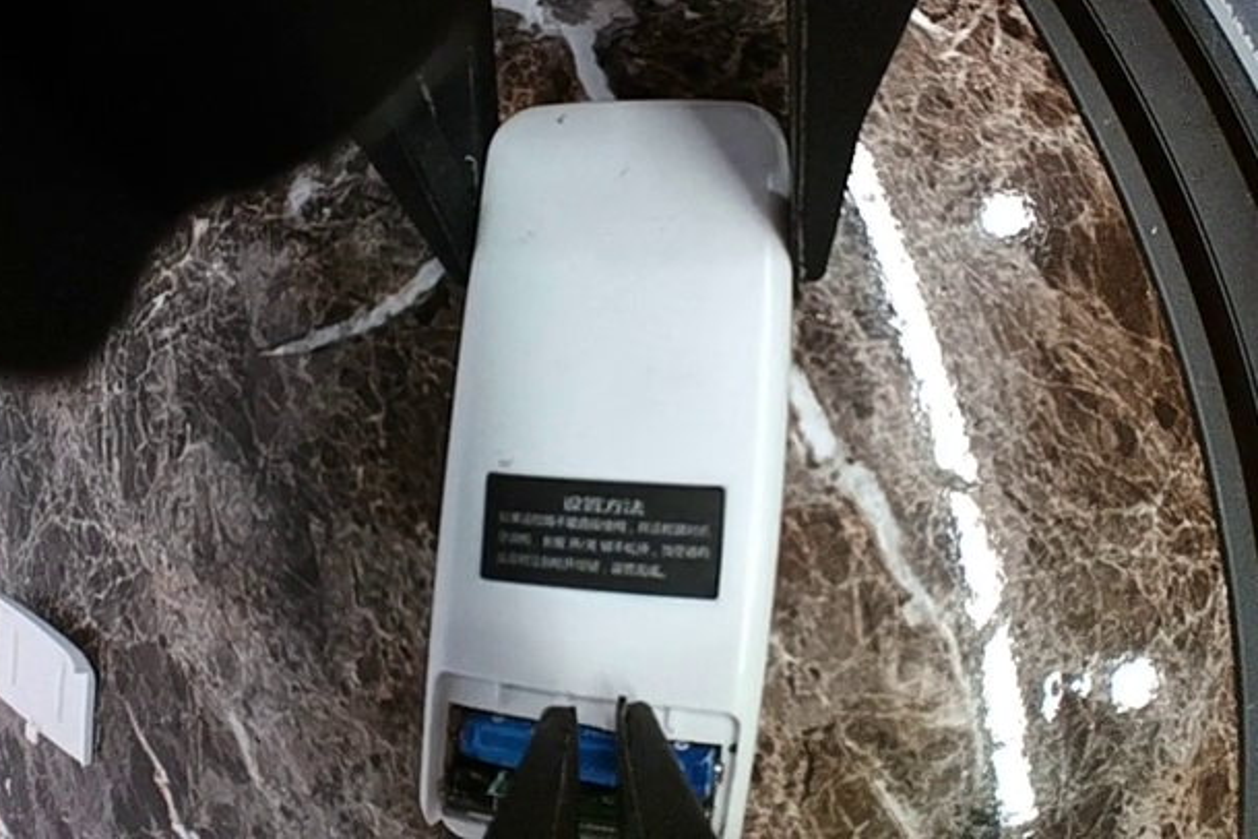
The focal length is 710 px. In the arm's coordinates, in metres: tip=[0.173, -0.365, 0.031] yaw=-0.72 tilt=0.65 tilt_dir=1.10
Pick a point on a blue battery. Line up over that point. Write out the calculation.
Blue battery: pixel (494, 751)
Going straight down, the gripper lands at: (620, 681)
Offset right in the picture ≈ -0.018 m
Offset up in the picture ≈ -0.009 m
Picture right, in the arm's axes = (cos(yaw), sin(yaw)) = (cos(-0.72), sin(-0.72)) = (0.752, -0.659)
Picture up, in the arm's axes = (-sin(yaw), cos(yaw)) = (0.659, 0.752)
Move = offset right × picture right + offset up × picture up = -0.018 × (0.752, -0.659) + (-0.009) × (0.659, 0.752) = (-0.019, 0.005) m
New position = tip + move = (0.173, -0.365) + (-0.019, 0.005) = (0.154, -0.360) m
Length of the move = √((-0.019)² + 0.005²) = 0.01965 m
Lined up before moving (within 0.02 m)? 0.01965 < 0.02, so yes
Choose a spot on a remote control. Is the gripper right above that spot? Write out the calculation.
Remote control: pixel (629, 364)
Going straight down, the gripper lands at: (620, 681)
Offset right in the picture ≈ 0.006 m
Offset up in the picture ≈ 0.053 m
Picture right, in the arm's axes = (cos(yaw), sin(yaw)) = (cos(-0.72), sin(-0.72)) = (0.752, -0.659)
Picture up, in the arm's axes = (-sin(yaw), cos(yaw)) = (0.659, 0.752)
Move = offset right × picture right + offset up × picture up = 0.006 × (0.752, -0.659) + 0.053 × (0.659, 0.752) = (0.039, 0.036) m
New position = tip + move = (0.173, -0.365) + (0.039, 0.036) = (0.212, -0.329) m
Length of the move = √(0.039² + 0.036²) = 0.053 m
Lined up (within 0.02 m)? 0.053 ≥ 0.02, so no
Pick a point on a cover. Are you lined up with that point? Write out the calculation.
Cover: pixel (40, 674)
Going straight down, the gripper lands at: (620, 681)
Offset right in the picture ≈ -0.153 m
Offset up in the picture ≈ -0.023 m
Picture right, in the arm's axes = (cos(yaw), sin(yaw)) = (cos(-0.72), sin(-0.72)) = (0.752, -0.659)
Picture up, in the arm's axes = (-sin(yaw), cos(yaw)) = (0.659, 0.752)
Move = offset right × picture right + offset up × picture up = -0.153 × (0.752, -0.659) + (-0.023) × (0.659, 0.752) = (-0.130, 0.084) m
New position = tip + move = (0.173, -0.365) + (-0.130, 0.084) = (0.043, -0.281) m
Length of the move = √((-0.130)² + 0.084²) = 0.155 m
Lined up (within 0.02 m)? 0.155 ≥ 0.02, so no
